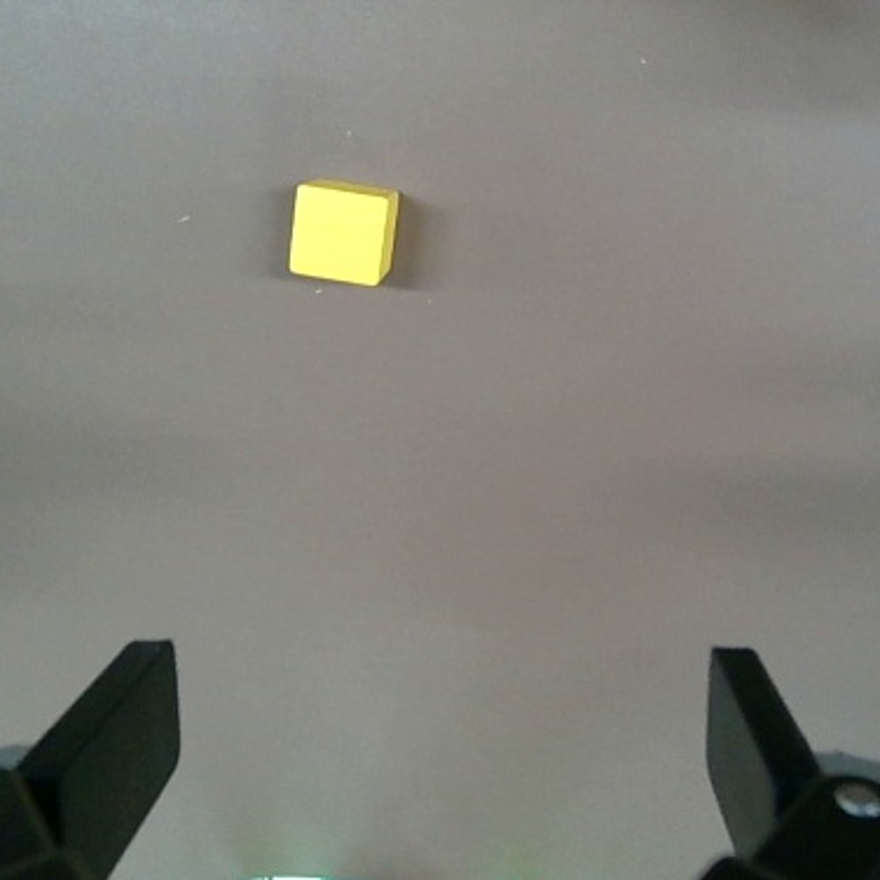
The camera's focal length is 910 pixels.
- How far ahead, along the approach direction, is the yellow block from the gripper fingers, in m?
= 0.339
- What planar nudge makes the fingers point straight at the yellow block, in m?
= left 0.077; up 0.086
